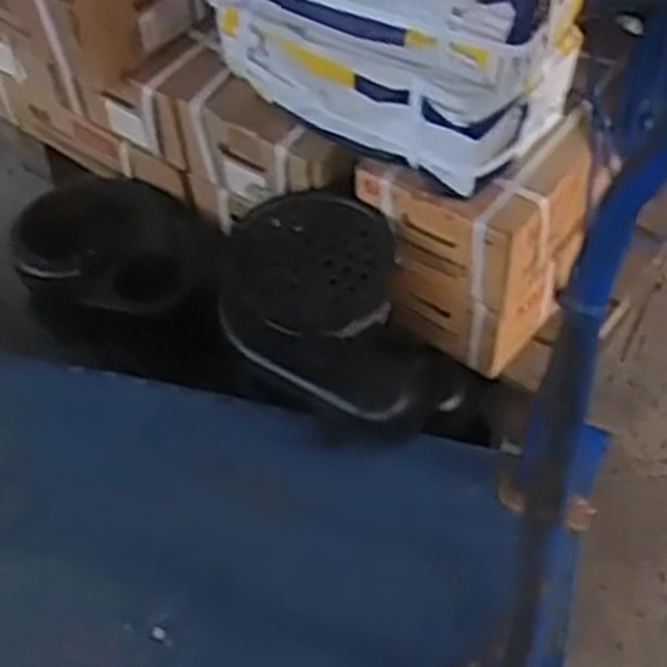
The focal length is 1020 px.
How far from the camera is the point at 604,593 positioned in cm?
121.5

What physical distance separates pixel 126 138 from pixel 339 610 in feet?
2.284

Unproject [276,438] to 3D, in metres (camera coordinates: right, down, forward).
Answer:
(-0.059, 0.112, 1.086)

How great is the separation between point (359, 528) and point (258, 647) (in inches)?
6.13

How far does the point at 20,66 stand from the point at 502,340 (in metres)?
0.725

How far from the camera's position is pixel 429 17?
0.990 meters

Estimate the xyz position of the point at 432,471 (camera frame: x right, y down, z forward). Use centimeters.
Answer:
(10.6, 14.6, 106.1)

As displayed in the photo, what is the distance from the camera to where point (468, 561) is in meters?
1.020

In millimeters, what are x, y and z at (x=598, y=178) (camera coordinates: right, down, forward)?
(316, -183, 1189)

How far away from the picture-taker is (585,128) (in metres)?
1.135

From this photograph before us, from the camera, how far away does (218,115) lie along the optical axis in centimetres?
120.1

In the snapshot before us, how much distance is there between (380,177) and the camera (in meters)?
1.123

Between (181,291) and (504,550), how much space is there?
499 millimetres

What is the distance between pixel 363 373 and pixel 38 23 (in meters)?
0.557

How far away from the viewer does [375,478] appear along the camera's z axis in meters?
1.059

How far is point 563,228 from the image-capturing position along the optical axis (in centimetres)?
119.6

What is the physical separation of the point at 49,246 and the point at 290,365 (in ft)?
1.278

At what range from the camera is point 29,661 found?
0.999 meters
